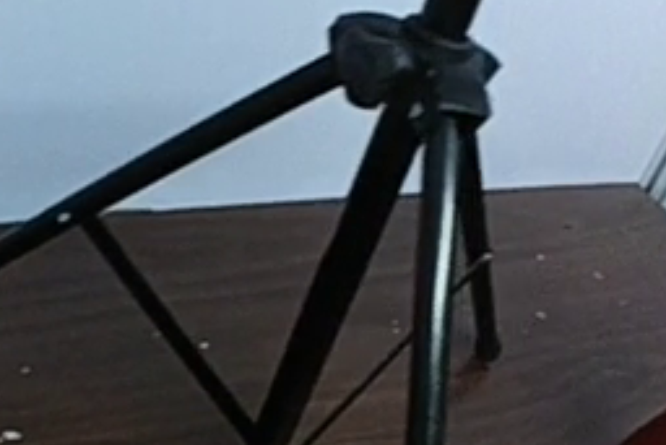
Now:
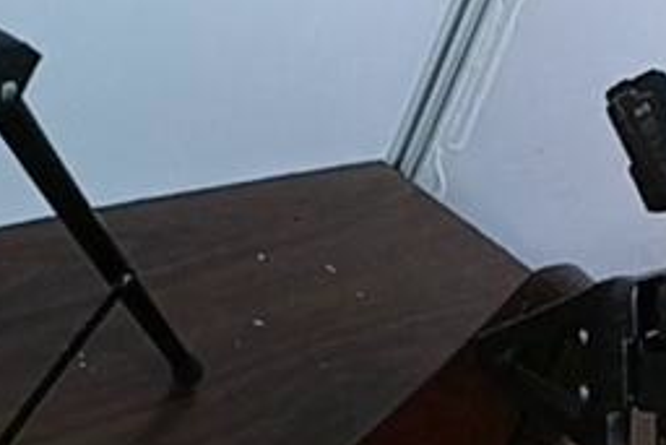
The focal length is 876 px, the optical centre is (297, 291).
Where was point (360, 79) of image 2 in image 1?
[630, 105]
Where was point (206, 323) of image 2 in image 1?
[497, 309]
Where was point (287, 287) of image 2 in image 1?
[562, 287]
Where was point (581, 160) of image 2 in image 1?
out of view
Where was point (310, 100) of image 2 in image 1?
[587, 119]
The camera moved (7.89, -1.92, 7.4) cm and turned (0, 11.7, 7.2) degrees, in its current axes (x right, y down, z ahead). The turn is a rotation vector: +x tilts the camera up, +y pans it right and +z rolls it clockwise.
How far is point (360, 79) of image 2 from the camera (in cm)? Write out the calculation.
Match in image 1: (630, 105)
Lens distortion: too large to triangulate
Depth by eye ≈ 81.7 cm
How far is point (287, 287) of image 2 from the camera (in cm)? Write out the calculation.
Match in image 1: (562, 287)
Lens distortion: too large to triangulate
Depth by eye ≈ 66.2 cm
